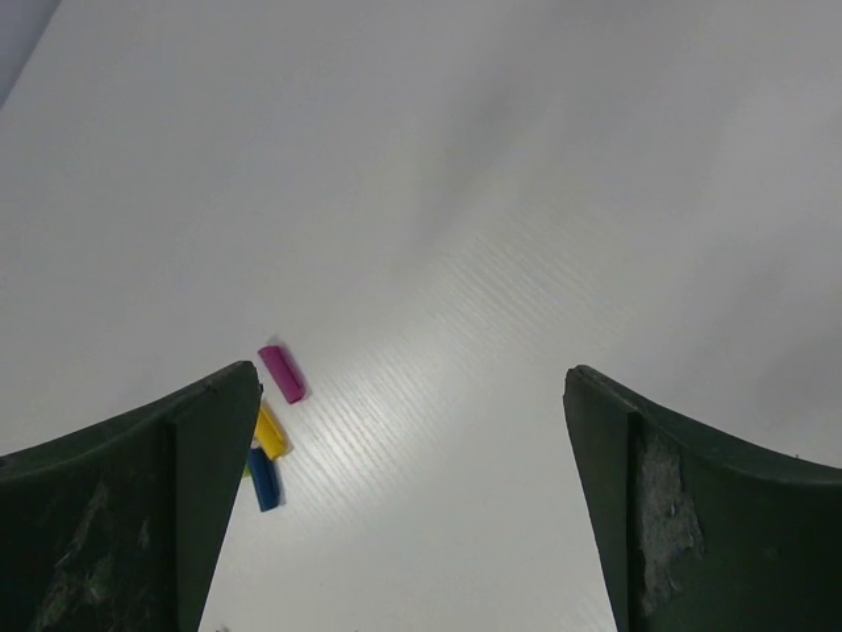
TCP approach distance the yellow cap = 6.8cm.
the yellow cap lateral position vs fingertips = 10.1cm left.
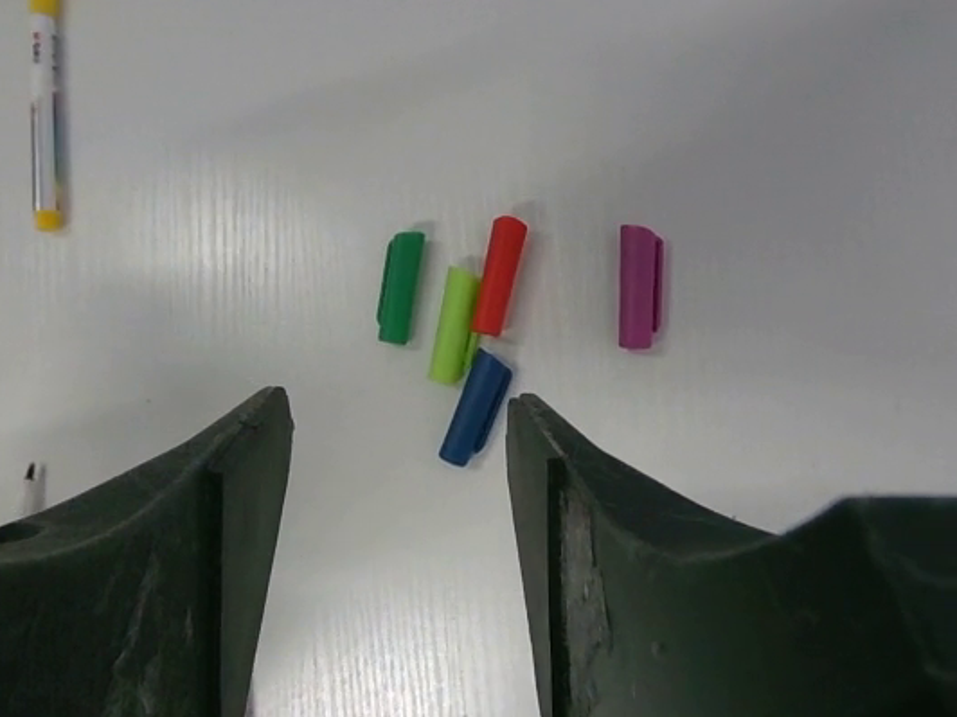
TCP approach distance the red cap at <509, 230> = 9.9cm.
the red cap at <509, 230> lateral position vs fingertips = 3.2cm right.
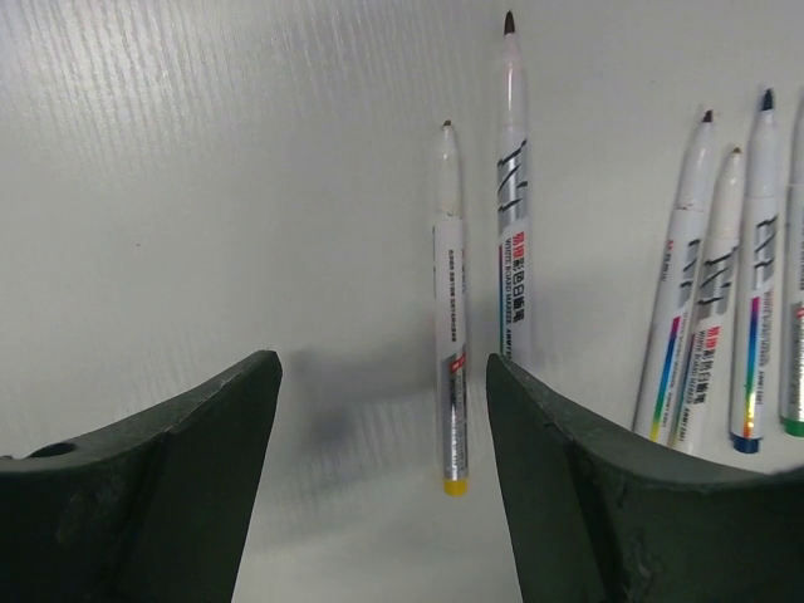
TCP approach distance the white pen at <666, 354> = 2.0cm.
the yellow cap at <454, 486> lateral position vs fingertips = 1.9cm right.
